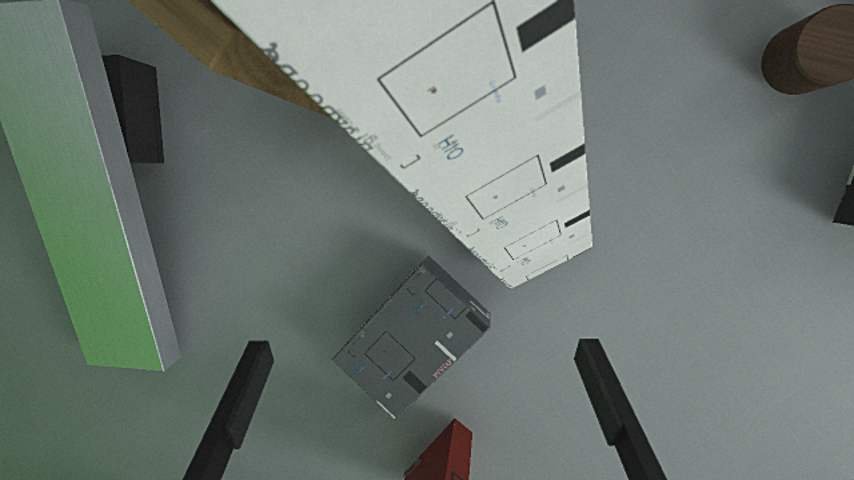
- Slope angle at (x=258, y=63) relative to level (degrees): 90°
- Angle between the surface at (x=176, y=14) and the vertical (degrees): 90°
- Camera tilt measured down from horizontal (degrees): 78°
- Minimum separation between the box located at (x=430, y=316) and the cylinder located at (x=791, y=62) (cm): 18.3 cm
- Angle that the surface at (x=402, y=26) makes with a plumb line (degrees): 29°
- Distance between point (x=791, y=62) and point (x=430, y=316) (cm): 20.5 cm
